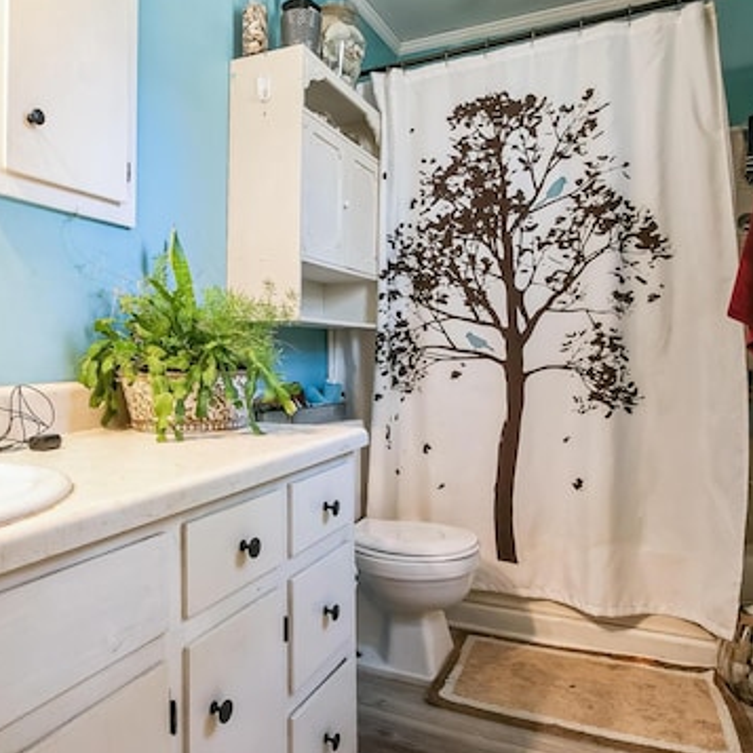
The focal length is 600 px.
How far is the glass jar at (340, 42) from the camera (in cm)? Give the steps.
Opposite edges: (345, 1), (345, 80)
True size ≈ 27.4 cm
Size in the image = 80 - 1 = 79 px
Depth = focal length · true size / size in the image = 600 · 27.4 / 79 = 208.1 cm
